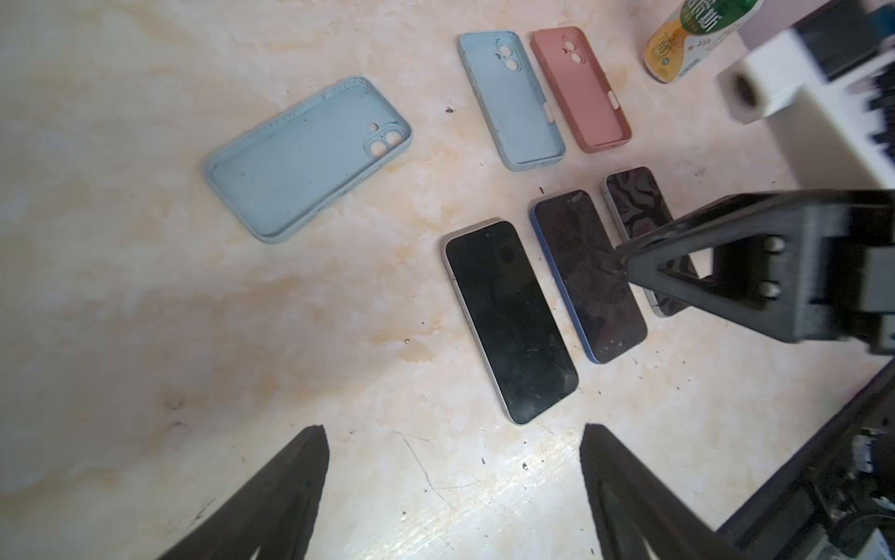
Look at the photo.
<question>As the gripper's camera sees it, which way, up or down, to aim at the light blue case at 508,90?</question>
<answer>Up</answer>
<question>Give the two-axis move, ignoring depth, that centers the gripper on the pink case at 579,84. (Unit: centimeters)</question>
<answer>Right 14.8 cm, then up 10.1 cm</answer>
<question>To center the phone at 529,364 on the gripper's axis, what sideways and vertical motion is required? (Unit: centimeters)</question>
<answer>Right 6.3 cm, then down 9.0 cm</answer>
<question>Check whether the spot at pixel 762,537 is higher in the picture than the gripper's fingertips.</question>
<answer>No</answer>
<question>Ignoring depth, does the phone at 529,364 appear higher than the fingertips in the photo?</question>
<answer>Yes</answer>
